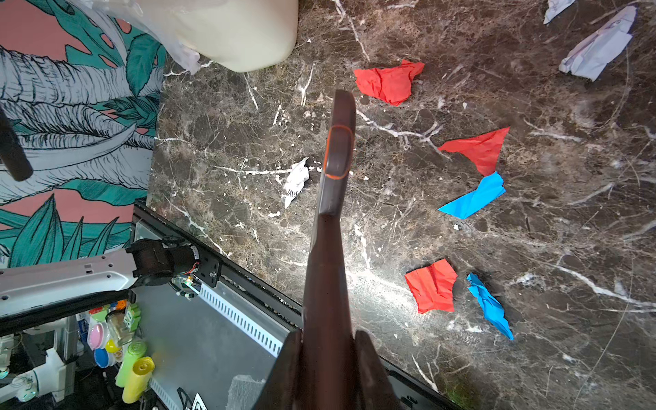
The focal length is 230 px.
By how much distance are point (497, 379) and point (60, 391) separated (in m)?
1.613

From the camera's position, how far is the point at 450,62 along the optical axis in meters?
0.322

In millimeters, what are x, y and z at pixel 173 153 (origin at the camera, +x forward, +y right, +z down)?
(624, -411, -151)

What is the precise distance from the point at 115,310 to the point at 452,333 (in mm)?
988

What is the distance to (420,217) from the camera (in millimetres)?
348

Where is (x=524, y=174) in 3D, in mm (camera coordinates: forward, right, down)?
(290, 251, -46)

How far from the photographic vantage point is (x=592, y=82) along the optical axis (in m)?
0.260

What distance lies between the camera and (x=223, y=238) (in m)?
0.546

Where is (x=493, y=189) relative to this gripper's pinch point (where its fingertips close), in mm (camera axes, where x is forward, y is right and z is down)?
(188, 207, -78)

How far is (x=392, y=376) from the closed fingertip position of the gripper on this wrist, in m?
0.358

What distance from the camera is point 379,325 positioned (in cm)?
38.2

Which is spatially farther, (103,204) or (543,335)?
(103,204)

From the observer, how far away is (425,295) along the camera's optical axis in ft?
1.127

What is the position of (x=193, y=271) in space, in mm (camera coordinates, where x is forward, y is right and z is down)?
(574, -329, 135)

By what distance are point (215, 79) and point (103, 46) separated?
0.299 metres

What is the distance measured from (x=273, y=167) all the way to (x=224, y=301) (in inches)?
12.73

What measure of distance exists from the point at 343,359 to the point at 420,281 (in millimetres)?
304

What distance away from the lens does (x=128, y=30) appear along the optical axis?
0.594 meters

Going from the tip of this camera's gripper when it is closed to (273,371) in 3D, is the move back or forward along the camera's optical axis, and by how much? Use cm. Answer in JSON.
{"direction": "back", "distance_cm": 2.2}

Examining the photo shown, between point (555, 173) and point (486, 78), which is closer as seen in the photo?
point (555, 173)

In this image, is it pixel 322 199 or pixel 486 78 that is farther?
pixel 486 78

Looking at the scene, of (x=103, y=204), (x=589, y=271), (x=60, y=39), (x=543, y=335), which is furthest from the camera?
(x=103, y=204)

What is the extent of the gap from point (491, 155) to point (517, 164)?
0.030 metres

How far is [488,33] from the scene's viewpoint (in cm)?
30.1

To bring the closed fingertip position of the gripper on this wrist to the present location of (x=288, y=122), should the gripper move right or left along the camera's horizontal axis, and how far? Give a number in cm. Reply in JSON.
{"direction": "left", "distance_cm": 7.2}

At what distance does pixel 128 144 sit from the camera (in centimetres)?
66.7

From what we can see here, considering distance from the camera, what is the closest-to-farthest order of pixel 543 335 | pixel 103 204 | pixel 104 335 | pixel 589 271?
pixel 589 271, pixel 543 335, pixel 103 204, pixel 104 335
